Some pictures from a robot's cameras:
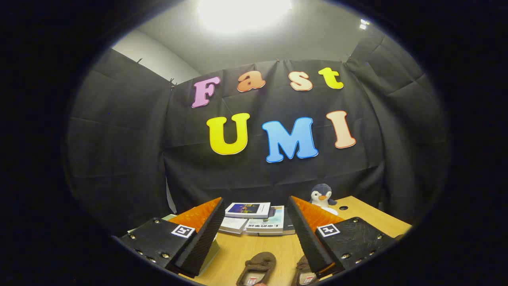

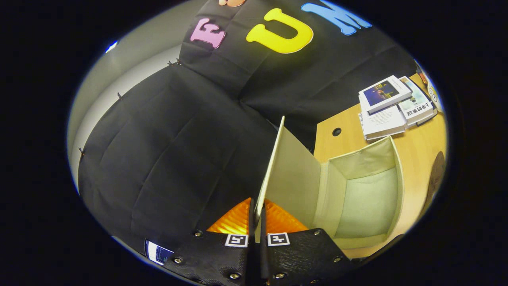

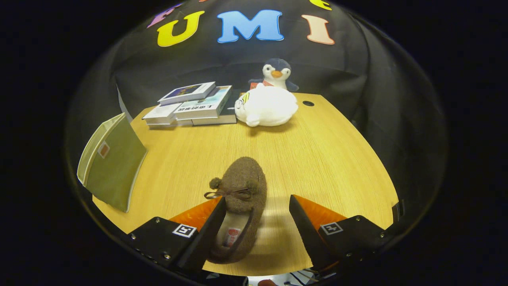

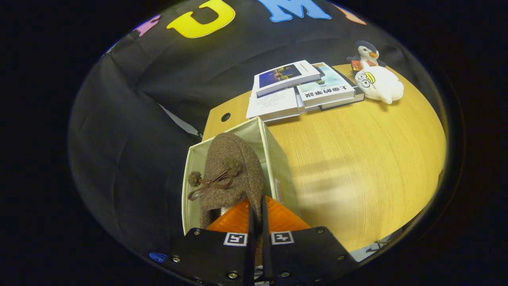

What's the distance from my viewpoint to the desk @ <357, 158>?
I'd say 9.6 inches.
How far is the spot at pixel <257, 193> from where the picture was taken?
Around 5.0 inches.
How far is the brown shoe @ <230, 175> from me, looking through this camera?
It's 5.5 inches away.
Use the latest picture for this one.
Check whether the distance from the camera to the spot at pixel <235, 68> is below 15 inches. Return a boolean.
false
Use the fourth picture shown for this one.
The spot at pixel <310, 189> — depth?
It's about 10.6 inches away.
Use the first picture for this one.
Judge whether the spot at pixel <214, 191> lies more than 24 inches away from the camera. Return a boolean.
true
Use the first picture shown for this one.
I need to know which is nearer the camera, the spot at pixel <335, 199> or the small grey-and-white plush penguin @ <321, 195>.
The small grey-and-white plush penguin @ <321, 195> is nearer.
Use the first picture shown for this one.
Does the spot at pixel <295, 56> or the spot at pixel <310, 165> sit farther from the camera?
The spot at pixel <295, 56> sits farther back.
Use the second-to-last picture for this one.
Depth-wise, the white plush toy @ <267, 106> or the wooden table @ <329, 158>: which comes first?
The wooden table is closest.
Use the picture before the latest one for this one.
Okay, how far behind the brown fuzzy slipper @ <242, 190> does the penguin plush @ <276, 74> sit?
I'd say 8.0 inches.
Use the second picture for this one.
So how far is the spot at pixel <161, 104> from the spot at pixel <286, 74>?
Close to 29.7 inches.
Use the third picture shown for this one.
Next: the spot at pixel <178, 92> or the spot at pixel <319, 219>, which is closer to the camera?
The spot at pixel <319, 219> sits closer.
